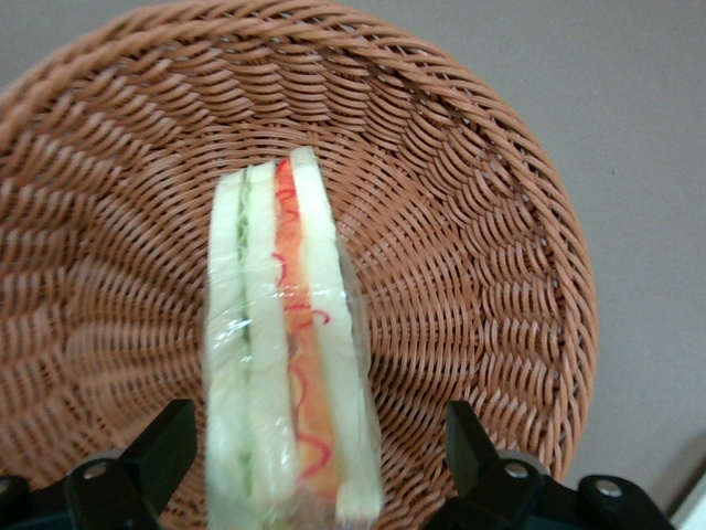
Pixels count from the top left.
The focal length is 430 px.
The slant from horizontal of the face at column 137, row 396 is 2 deg.
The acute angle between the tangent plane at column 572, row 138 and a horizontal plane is 0 deg.
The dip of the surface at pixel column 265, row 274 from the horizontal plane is 43 deg.
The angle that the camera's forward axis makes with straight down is 6 deg.
